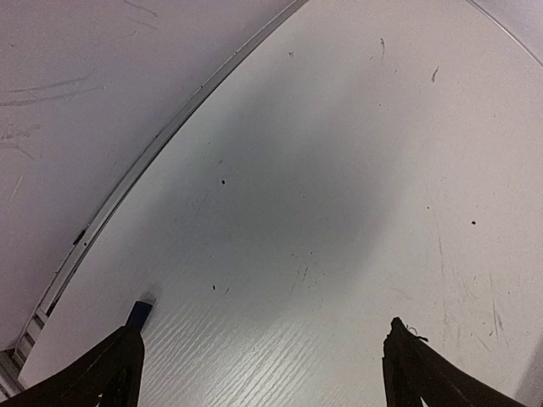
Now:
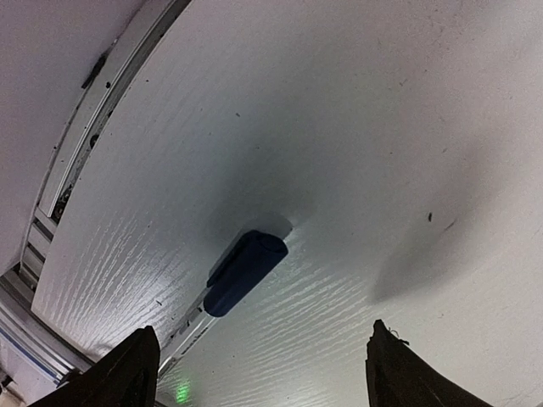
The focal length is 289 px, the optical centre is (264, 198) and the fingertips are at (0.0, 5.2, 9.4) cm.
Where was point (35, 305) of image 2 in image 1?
[21, 376]
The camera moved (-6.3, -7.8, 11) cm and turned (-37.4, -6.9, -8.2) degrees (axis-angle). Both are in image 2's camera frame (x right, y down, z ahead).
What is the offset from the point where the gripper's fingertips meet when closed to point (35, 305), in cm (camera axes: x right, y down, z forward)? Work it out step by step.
In image 1: (21, 376)
Lens distortion: too large to triangulate
Estimated depth: about 15.4 cm
Right of the camera: about -16.6 cm
Down from the camera: about 7.8 cm
From the fingertips = (right, down, depth) - fingertips = (-16.6, 7.8, 15.4) - (0.0, 5.2, 9.4) = (-16.6, 2.6, 6.0) cm
Between the fingers? no
